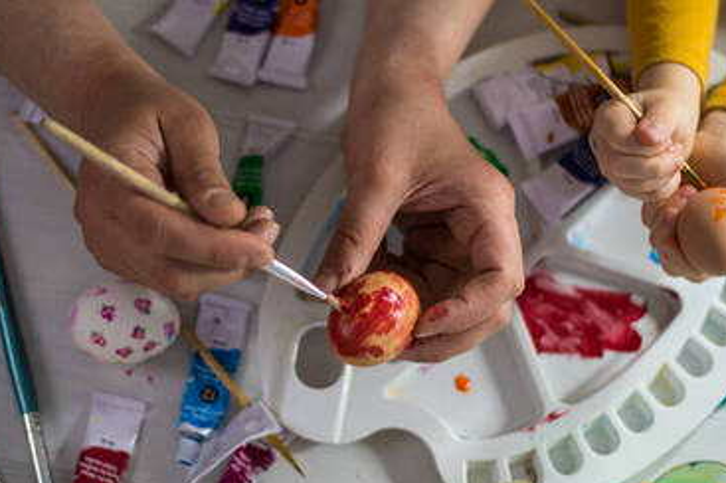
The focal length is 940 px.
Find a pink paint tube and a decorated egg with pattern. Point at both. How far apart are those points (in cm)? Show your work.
Pink paint tube: pixel (99, 472), depth ≈ 51.2 cm
Decorated egg with pattern: pixel (123, 323), depth ≈ 51.7 cm
Gap in the image plane ≈ 8.2 cm
Depth gap = 51.7 − 51.2 = 0.5 cm
Straight-line distance = √(gap in the image plane² + depth gap²) = √(8.2² + 0.5²) = 8.2 cm
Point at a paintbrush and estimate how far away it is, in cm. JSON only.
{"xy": [4, 301], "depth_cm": 53.4}
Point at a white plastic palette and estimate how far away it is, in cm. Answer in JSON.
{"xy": [509, 361], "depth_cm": 54.1}
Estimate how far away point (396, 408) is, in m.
0.522
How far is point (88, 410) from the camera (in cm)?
53.1
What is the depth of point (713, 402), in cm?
53.4
